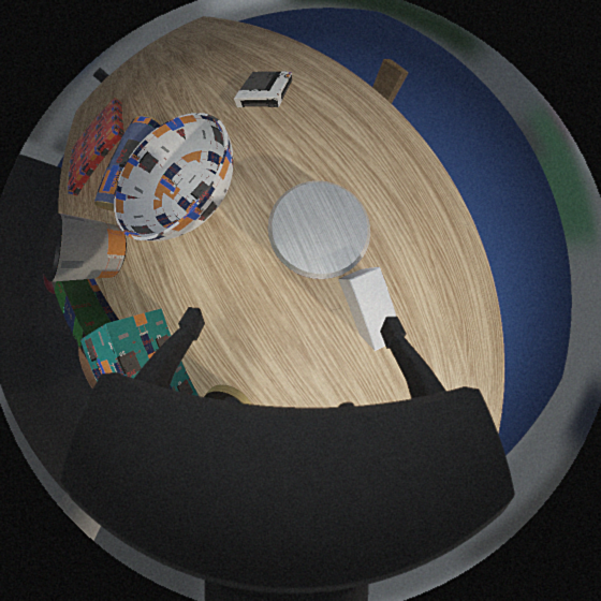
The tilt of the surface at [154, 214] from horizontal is 58 degrees.
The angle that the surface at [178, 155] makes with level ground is 60 degrees.
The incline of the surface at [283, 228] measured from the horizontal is 0 degrees.
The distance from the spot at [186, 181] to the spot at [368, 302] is 23 cm.
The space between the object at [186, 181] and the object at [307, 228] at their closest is 4 cm.
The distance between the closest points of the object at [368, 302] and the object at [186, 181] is 12 cm.
